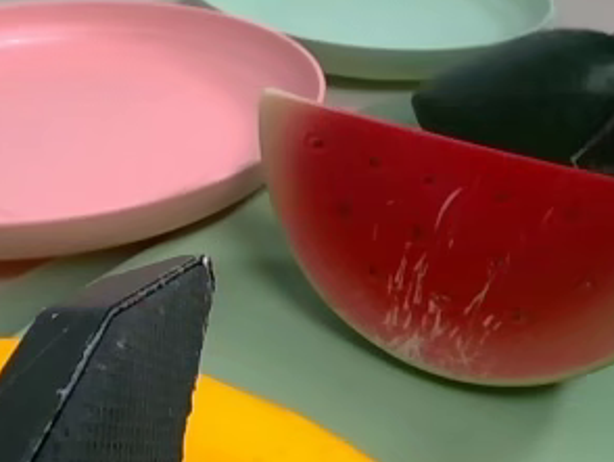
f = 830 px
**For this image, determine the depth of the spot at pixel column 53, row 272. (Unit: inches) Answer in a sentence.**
The distance from the camera to the spot at pixel column 53, row 272 is 9.9 in.

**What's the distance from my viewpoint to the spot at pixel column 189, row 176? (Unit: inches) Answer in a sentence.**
From the lens, the spot at pixel column 189, row 176 is about 11.6 in away.

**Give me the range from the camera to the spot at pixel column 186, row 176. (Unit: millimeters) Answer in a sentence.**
The depth of the spot at pixel column 186, row 176 is 295 mm.

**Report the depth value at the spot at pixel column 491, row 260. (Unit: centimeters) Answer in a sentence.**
Seen from the camera, the spot at pixel column 491, row 260 lies at a depth of 20.5 cm.

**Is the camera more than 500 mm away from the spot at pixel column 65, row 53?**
No

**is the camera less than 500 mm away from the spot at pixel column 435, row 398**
Yes

